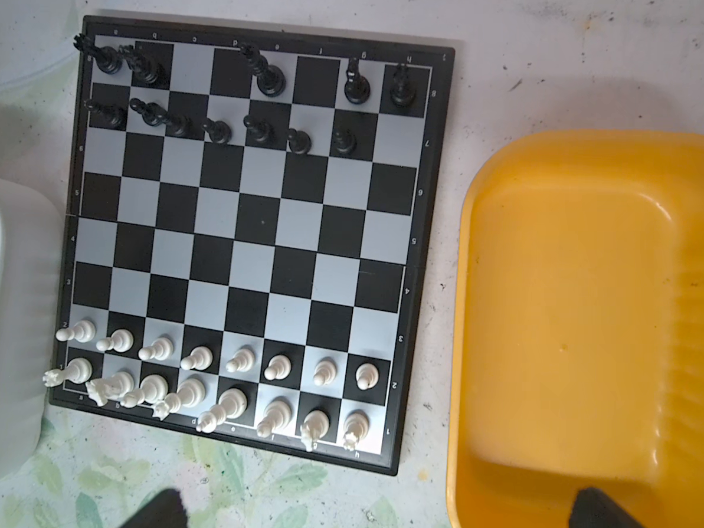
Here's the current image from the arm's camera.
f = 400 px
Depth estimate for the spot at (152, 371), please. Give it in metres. 0.312m.
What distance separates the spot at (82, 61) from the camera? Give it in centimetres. 32.5cm.
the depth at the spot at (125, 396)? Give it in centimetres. 28.3cm.
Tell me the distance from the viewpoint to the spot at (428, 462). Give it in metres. 0.290m.
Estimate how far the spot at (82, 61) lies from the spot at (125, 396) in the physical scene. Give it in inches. 9.4in.
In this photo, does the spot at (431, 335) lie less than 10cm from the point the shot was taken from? No.
